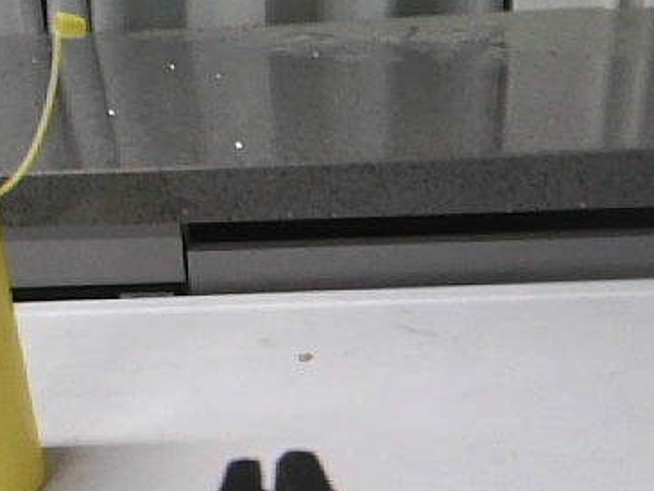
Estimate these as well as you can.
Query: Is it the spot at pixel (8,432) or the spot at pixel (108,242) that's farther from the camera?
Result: The spot at pixel (108,242)
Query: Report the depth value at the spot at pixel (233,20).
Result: 46.3 inches
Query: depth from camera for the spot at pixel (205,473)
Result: 16.6 inches
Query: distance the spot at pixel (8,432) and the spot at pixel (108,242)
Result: 10.3 inches
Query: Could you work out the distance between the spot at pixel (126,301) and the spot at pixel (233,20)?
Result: 26.1 inches
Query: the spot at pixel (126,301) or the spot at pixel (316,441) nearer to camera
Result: The spot at pixel (316,441)
